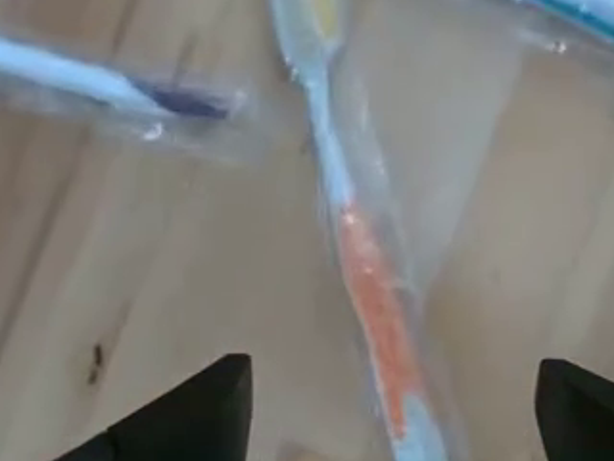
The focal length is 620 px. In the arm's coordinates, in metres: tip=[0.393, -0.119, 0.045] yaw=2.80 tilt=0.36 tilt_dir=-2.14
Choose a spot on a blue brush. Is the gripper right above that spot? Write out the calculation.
Blue brush: at (588, 4)
Going straight down, the gripper lands at: (360, 343)
Error right in the image: about 0.059 m
Error up in the image: about 0.089 m
Image right, in the arm's axes = (cos(yaw), sin(yaw)) = (cos(2.80), sin(2.80)) = (-0.942, 0.335)
Image up, in the arm's axes = (-sin(yaw), cos(yaw)) = (-0.335, -0.942)
Move = error right * image right + error up * image up = 0.059 * (-0.942, 0.335) + 0.089 * (-0.335, -0.942) = (-0.085, -0.064) m
Goal = tip + move = (0.393, -0.119) + (-0.085, -0.064) = (0.308, -0.183) m
Length of the move = sqrt((-0.085)^2 + (-0.064)^2) = 0.106 m
Lined up (within 0.02 m)? 0.106 >= 0.02, so no
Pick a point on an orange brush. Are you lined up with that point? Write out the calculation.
Orange brush: at (367, 302)
Going straight down, the gripper lands at: (360, 343)
Error right in the image: about 0.001 m
Error up in the image: about 0.011 m
Image right, in the arm's axes = (cos(yaw), sin(yaw)) = (cos(2.80), sin(2.80)) = (-0.942, 0.335)
Image up, in the arm's axes = (-sin(yaw), cos(yaw)) = (-0.335, -0.942)
Move = error right * image right + error up * image up = 0.001 * (-0.942, 0.335) + 0.011 * (-0.335, -0.942) = (-0.005, -0.010) m
Goal = tip + move = (0.393, -0.119) + (-0.005, -0.010) = (0.388, -0.129) m
Length of the move = sqrt((-0.005)^2 + (-0.010)^2) = 0.011 m
Lined up (within 0.02 m)? 0.011 < 0.02, so yes
